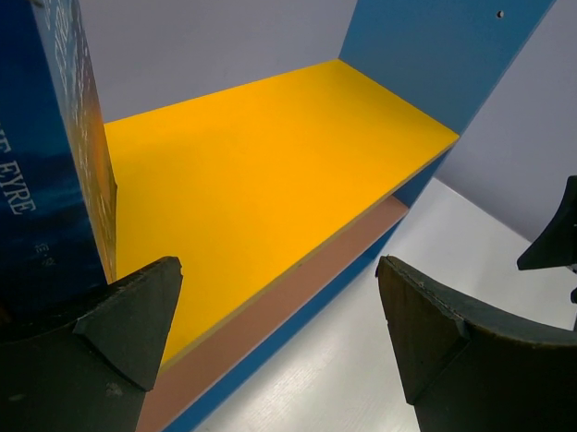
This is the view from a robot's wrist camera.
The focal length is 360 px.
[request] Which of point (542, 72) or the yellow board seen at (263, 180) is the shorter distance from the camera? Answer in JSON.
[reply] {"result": "yellow board seen at (263, 180)"}
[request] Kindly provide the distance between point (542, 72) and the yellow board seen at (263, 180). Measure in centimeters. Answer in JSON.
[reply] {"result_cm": 65.7}
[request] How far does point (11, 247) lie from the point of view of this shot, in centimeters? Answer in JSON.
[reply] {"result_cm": 8.8}
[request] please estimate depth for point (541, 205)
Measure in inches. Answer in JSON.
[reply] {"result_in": 30.3}
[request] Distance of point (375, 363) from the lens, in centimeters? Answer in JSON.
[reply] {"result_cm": 50.8}
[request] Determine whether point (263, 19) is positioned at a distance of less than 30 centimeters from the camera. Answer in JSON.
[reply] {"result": false}
